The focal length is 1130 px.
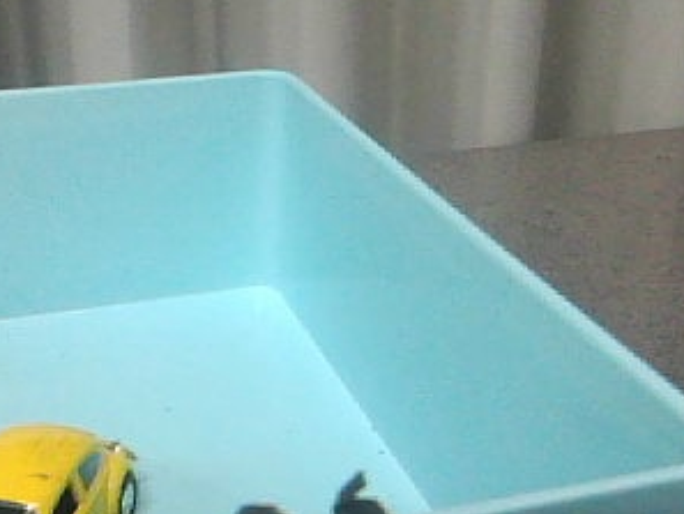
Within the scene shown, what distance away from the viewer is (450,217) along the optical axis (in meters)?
0.332

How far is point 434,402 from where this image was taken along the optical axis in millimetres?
353

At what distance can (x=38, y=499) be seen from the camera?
12.00 inches

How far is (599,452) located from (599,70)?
53.0 cm

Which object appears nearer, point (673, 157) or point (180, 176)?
point (180, 176)

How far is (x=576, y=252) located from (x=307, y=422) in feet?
0.709

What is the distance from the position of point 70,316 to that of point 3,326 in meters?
0.027

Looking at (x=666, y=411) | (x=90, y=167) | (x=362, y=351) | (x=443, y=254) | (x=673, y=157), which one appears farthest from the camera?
(x=673, y=157)

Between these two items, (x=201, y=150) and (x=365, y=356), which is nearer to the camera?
(x=365, y=356)

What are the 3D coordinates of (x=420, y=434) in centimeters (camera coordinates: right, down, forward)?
(2.5, 5.7, 36.4)

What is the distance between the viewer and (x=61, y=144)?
1.457ft

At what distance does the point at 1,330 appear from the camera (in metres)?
0.462

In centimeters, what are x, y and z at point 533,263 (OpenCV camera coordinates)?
(9.2, 0.4, 55.1)

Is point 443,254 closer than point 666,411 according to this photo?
No

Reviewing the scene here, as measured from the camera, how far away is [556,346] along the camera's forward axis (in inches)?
11.09

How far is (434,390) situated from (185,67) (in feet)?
1.160

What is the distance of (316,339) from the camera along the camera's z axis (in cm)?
45.5

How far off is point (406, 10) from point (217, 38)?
0.384ft

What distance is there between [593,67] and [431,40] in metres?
0.120

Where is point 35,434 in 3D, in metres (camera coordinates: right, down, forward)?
(-0.090, 0.052, 0.330)

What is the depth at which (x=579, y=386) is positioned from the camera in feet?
0.899

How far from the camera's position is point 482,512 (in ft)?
0.674

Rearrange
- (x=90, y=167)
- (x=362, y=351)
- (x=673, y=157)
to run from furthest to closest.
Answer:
1. (x=673, y=157)
2. (x=90, y=167)
3. (x=362, y=351)
